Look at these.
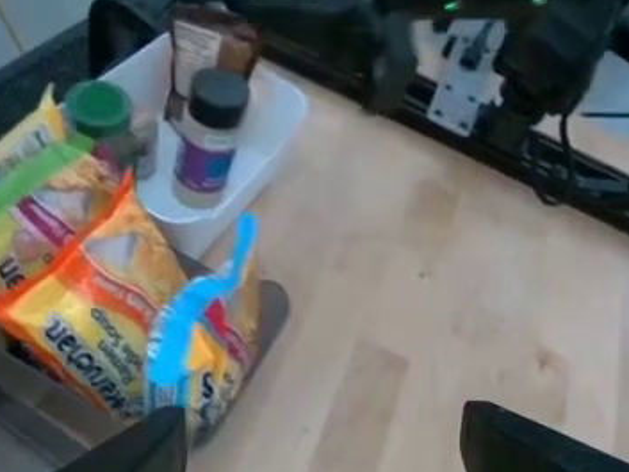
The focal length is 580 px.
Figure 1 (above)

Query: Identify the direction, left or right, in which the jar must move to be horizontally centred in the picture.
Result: Right
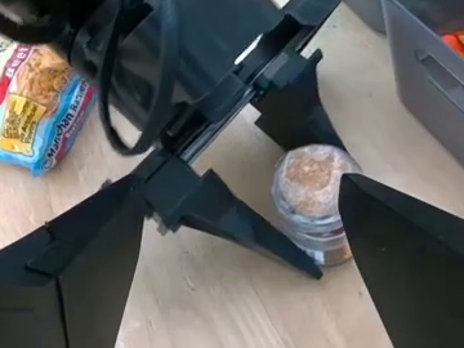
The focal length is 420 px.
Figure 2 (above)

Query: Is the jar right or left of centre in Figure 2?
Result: Right
